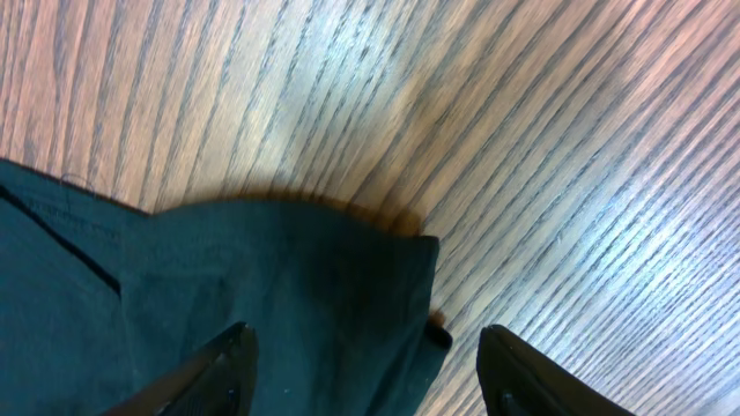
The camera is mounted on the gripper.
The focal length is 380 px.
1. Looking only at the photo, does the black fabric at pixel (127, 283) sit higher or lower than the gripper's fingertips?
The black fabric at pixel (127, 283) is higher in the photo.
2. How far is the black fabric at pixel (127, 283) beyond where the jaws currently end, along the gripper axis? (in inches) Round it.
2 inches along the approach axis.
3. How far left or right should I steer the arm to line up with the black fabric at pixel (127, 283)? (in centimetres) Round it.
It comes to 10 centimetres to the left.
